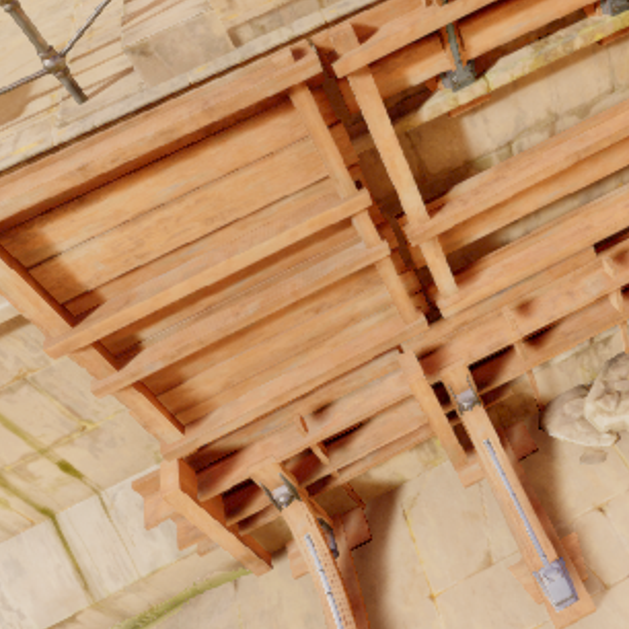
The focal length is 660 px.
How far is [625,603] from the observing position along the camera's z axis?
14.1ft

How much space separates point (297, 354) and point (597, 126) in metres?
2.48

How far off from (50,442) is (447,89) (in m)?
3.44

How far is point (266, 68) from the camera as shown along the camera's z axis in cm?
316

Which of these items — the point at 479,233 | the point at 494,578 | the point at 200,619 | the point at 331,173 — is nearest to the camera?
the point at 331,173

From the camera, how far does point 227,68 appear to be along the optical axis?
3.27m

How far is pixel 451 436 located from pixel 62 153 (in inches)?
128

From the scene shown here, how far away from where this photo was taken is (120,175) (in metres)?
3.44

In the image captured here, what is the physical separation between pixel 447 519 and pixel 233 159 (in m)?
3.19

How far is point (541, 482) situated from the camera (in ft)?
16.3

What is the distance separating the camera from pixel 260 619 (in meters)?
5.36

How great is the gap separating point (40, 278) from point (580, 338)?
3.50m

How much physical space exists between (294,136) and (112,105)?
2.99 feet

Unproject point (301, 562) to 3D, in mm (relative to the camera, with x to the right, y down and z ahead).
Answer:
(-38, 1790, 5434)

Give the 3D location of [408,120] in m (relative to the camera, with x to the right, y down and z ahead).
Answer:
(0.53, -1.10, 3.55)

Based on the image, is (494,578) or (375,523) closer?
(494,578)

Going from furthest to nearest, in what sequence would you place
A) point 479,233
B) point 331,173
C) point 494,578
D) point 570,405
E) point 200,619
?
point 200,619, point 570,405, point 494,578, point 479,233, point 331,173

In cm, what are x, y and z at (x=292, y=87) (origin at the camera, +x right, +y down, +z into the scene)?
(-10, -113, 317)

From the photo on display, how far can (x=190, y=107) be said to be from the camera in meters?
3.18

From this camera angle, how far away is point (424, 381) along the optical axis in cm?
448

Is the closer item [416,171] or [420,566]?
[416,171]

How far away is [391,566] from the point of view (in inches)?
202
